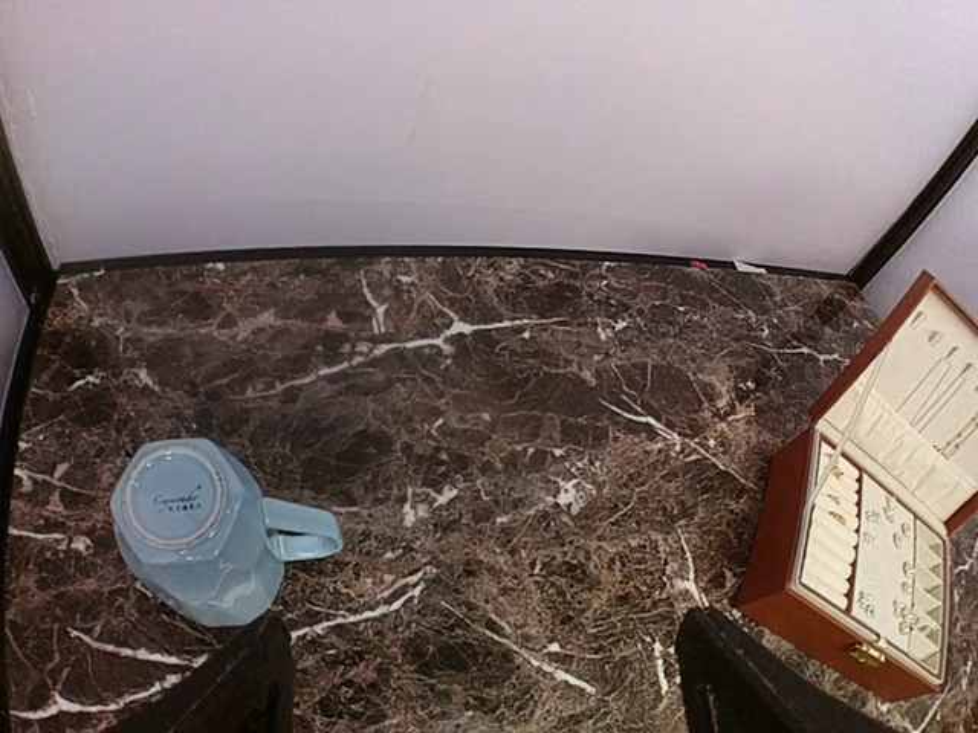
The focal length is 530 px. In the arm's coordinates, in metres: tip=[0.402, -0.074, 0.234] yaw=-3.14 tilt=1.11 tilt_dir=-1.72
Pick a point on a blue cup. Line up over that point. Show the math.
Blue cup: pixel (193, 527)
Spot straight below the gripper: (377, 691)
Offset right in the image ~ -0.093 m
Offset up in the image ~ 0.051 m
Image right, in the arm's axes = (cos(yaw), sin(yaw)) = (cos(-3.14), sin(-3.14)) = (-1.000, -0.002)
Image up, in the arm's axes = (-sin(yaw), cos(yaw)) = (0.002, -1.000)
Move = offset right * image right + offset up * image up = -0.093 * (-1.000, -0.002) + 0.051 * (0.002, -1.000) = (0.093, -0.051) m
Goal = tip + move = (0.402, -0.074) + (0.093, -0.051) = (0.495, -0.125) m
Length of the move = sqrt(0.093**2 + (-0.051)**2) = 0.106 m
Lined up to begin with (within 0.02 m)? 0.106 >= 0.02, so no
